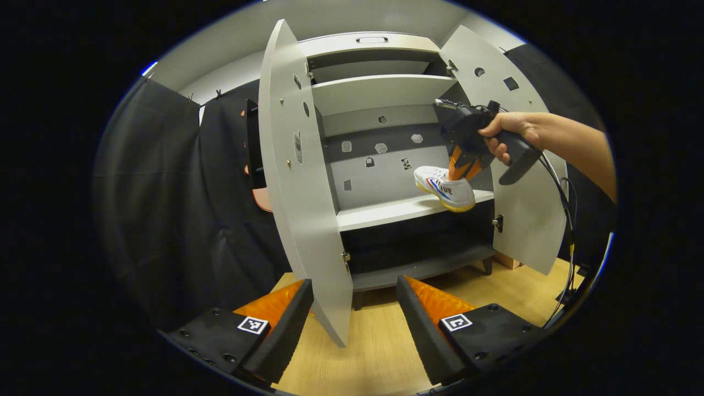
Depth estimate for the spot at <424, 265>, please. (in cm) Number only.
44.9
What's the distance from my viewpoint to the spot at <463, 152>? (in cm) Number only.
27.6
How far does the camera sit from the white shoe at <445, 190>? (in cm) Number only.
36.9
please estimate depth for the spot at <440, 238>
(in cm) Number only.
60.6
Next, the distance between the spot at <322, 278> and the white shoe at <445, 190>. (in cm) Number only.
33.7
